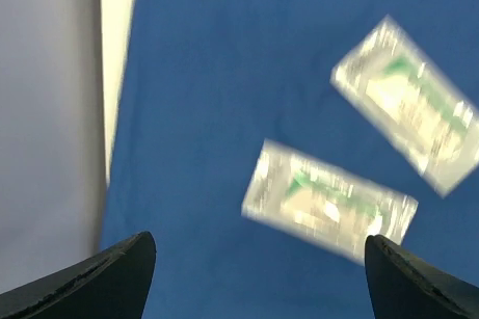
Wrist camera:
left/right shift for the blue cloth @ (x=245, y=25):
2.2 cm to the left.
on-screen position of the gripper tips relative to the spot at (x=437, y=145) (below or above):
Below.
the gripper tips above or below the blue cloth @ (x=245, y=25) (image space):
Below.
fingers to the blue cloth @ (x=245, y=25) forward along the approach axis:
24.0 cm.
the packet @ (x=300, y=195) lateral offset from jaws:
2.4 cm to the right.
